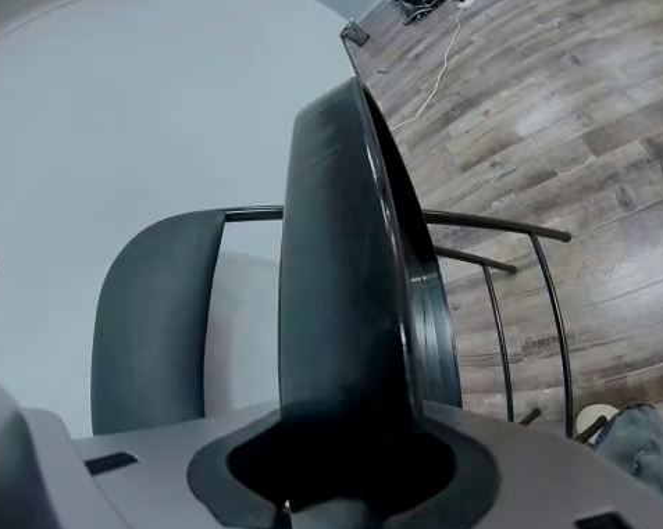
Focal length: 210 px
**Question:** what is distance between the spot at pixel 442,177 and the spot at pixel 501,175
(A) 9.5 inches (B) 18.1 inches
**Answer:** (A)

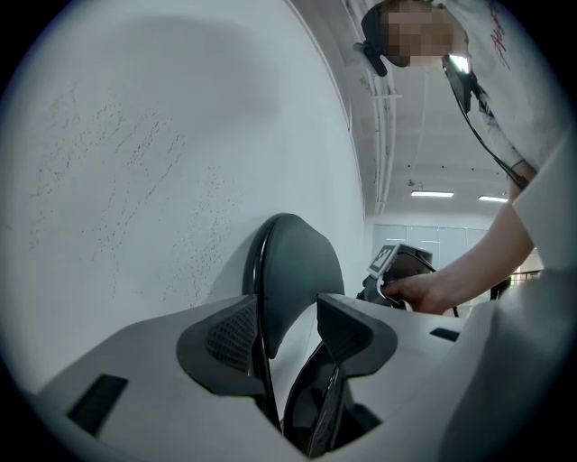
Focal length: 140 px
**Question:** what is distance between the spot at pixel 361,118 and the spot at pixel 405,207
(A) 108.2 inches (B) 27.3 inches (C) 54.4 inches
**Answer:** (A)

